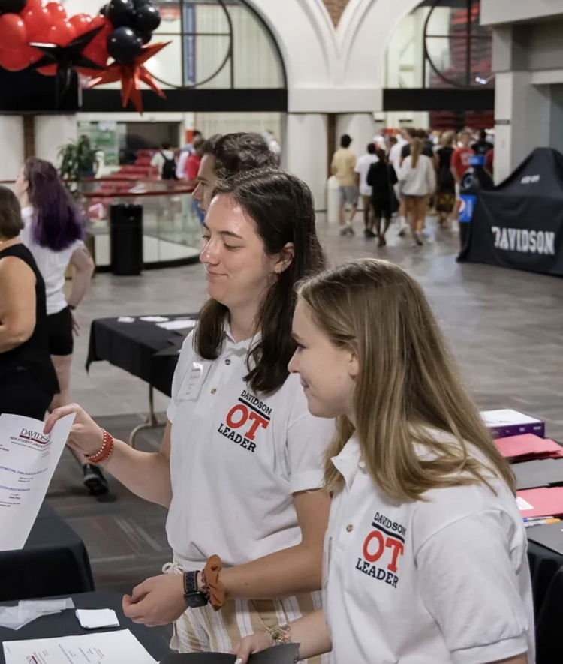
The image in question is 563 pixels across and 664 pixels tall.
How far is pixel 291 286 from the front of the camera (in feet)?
7.02

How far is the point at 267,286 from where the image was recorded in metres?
2.15

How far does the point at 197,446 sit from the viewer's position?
214 centimetres

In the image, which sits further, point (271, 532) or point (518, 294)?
point (518, 294)

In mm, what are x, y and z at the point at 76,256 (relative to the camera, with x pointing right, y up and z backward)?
(-1140, 423, -6191)

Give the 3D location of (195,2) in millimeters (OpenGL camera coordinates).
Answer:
(-1811, 6945, -23406)

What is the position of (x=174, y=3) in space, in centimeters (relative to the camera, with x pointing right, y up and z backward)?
(-225, 690, -2331)

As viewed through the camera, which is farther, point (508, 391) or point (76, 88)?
point (76, 88)

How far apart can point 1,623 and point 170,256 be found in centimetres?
1286

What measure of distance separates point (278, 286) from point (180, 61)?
73.5 feet

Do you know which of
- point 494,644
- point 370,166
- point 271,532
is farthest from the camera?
point 370,166

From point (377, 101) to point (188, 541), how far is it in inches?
855

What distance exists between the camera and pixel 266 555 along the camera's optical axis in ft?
6.79

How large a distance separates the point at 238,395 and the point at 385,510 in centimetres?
62

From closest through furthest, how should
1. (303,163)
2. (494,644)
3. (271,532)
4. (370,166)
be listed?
1. (494,644)
2. (271,532)
3. (370,166)
4. (303,163)

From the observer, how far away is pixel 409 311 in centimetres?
160

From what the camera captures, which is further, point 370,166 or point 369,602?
point 370,166

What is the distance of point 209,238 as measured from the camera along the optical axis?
7.14 feet

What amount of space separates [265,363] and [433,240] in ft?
52.3

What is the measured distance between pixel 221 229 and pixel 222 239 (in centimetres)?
2

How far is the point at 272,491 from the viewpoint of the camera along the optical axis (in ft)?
6.81

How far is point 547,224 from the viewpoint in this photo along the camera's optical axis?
13555 mm

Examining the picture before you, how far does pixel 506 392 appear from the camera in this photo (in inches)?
305
